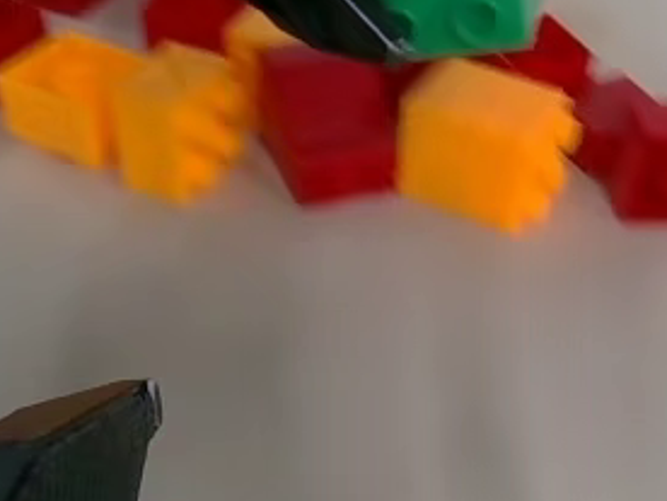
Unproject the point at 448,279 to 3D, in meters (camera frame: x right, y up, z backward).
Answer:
(0.031, -0.008, -0.253)

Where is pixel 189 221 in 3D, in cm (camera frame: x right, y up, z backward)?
(-3.8, 0.7, -26.7)

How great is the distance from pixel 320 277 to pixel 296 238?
1.6 centimetres

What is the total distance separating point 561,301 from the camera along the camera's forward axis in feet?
0.813

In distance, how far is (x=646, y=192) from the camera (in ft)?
0.877

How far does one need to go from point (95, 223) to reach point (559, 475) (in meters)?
0.140

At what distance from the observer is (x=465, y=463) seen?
0.206 m

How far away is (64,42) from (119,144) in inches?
1.61

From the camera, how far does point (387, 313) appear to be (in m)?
0.242

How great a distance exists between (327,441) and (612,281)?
95mm

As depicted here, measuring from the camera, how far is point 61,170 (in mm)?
281

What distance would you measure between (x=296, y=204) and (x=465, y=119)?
5.3cm

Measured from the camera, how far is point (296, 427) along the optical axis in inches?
8.38

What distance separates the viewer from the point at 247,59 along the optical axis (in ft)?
0.929

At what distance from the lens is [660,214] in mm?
271

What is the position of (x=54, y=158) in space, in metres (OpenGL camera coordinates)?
(-0.078, 0.025, -0.286)

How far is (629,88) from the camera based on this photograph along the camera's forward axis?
29.5 cm
